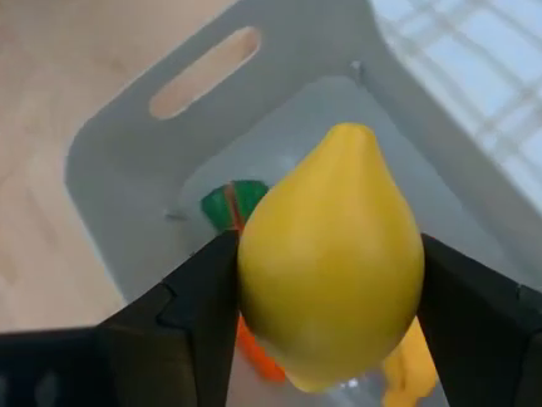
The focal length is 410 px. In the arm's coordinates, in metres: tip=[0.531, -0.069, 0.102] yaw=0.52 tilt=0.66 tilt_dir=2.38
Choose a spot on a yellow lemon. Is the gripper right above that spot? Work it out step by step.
Yellow lemon: at (331, 256)
Spot straight below the gripper: (335, 256)
Gap right in the picture ~ 0.003 m
Gap up in the picture ~ -0.004 m
Picture right, in the arm's axes = (cos(yaw), sin(yaw)) = (cos(0.52), sin(0.52)) = (0.868, 0.497)
Picture up, in the arm's axes = (-sin(yaw), cos(yaw)) = (-0.497, 0.868)
Move = gap right * picture right + gap up * picture up = 0.003 * (0.868, 0.497) + (-0.004) * (-0.497, 0.868) = (0.005, -0.002) m
Target = tip + move = (0.531, -0.069) + (0.005, -0.002) = (0.536, -0.071) m
Length of the move = sqrt(0.005**2 + (-0.002)**2) = 0.005 m
Lined up (within 0.02 m)? 0.005 < 0.02, so yes
